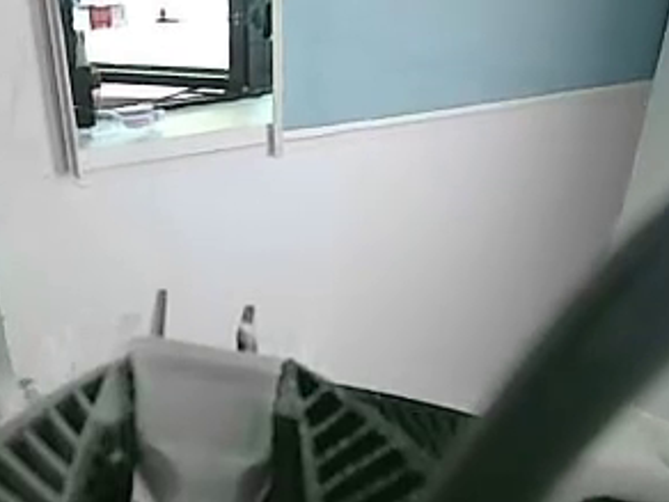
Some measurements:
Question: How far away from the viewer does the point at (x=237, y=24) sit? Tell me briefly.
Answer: 228 cm, roughly.

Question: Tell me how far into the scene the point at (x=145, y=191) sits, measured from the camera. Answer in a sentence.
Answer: It's about 238 cm away.

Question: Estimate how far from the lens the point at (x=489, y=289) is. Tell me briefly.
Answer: Roughly 291 cm from the viewpoint.

